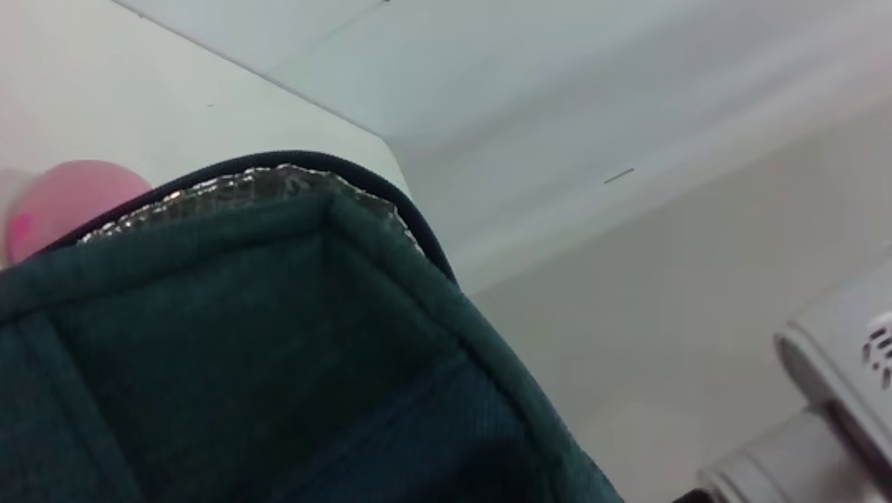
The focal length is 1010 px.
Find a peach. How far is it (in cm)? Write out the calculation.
Position in the image: (65, 209)
Opposite edges: (6, 231), (122, 167)
Size in the image = sqrt((122 - 6)^2 + (231 - 167)^2) = 132 px
Real size ≈ 5.0 cm
Depth = focal length * real size / size in the image = 1010 * 5.0 / 132 = 38.3 cm
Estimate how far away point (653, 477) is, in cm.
172.4
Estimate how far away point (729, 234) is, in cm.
167.2
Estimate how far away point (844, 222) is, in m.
1.618
